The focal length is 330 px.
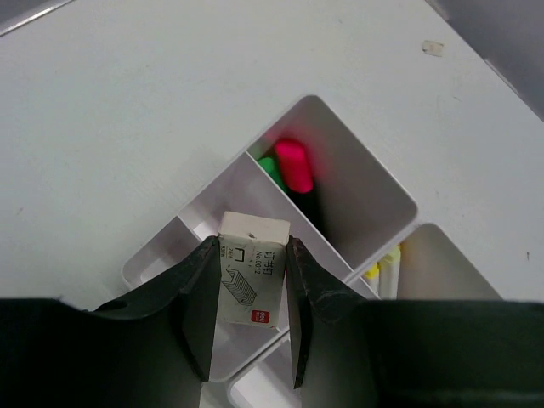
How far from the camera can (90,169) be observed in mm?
278

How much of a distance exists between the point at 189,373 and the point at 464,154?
39.4cm

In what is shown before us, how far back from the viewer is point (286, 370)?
0.275 metres

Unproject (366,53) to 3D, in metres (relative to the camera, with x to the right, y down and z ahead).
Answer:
(0.116, -0.176, 0.380)

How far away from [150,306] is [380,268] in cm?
17.4

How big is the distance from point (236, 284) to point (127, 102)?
229 mm

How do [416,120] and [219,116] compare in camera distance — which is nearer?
[219,116]

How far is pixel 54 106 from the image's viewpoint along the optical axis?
284mm

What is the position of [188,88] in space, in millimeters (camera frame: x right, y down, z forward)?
(-74, -113, 317)

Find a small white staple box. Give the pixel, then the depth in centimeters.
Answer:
(252,285), 14.8 centimeters

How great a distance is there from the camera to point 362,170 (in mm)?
200

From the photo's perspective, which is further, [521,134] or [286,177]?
[521,134]

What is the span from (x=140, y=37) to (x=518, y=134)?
17.59 inches

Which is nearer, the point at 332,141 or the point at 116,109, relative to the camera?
the point at 332,141

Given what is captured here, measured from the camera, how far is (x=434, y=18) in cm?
42.1

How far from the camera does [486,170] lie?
14.99 inches

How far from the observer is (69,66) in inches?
11.62

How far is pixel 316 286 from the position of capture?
89mm
